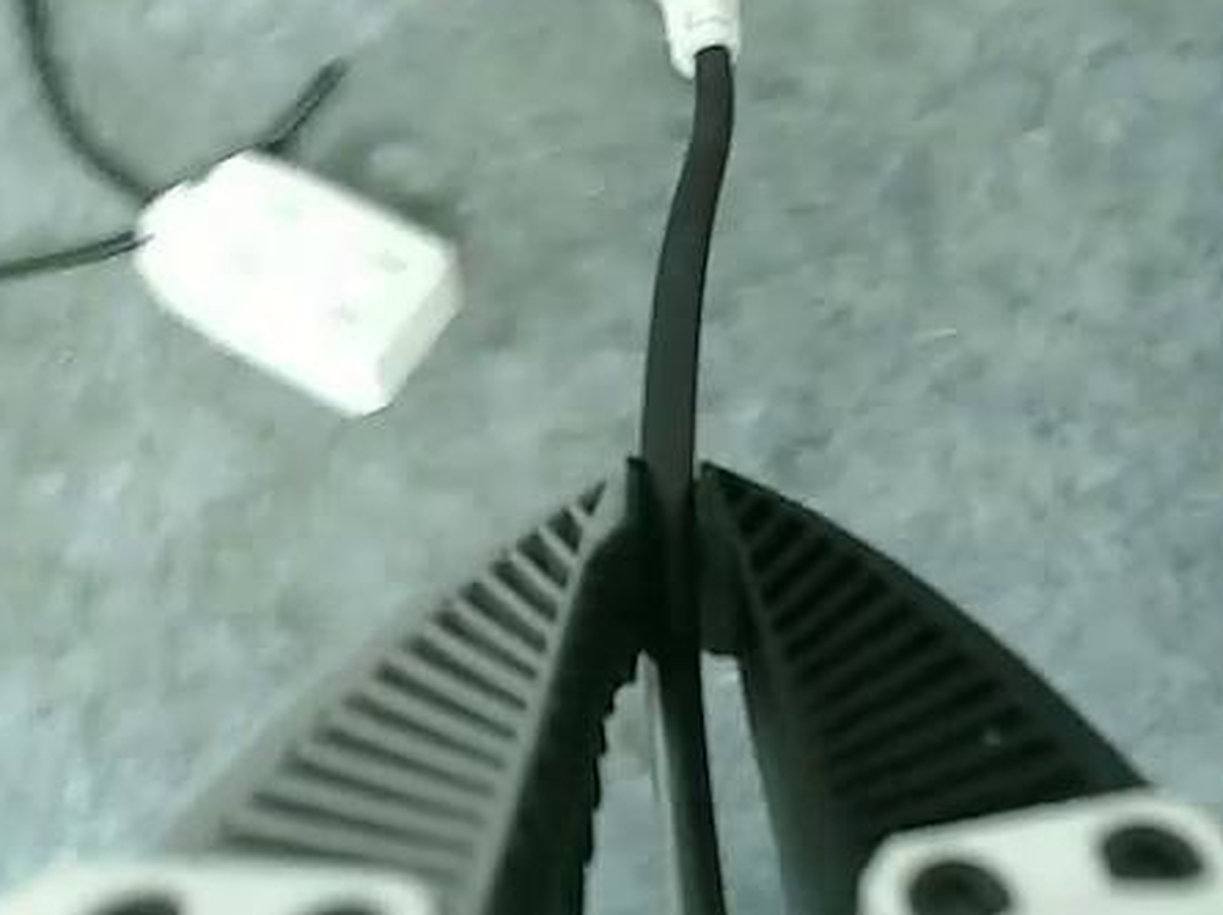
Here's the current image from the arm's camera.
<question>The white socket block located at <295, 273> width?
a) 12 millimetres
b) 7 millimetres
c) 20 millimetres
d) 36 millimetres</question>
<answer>d</answer>
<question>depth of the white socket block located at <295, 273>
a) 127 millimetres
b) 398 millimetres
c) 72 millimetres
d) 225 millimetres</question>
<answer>d</answer>
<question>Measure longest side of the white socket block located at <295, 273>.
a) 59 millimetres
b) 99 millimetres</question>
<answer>a</answer>
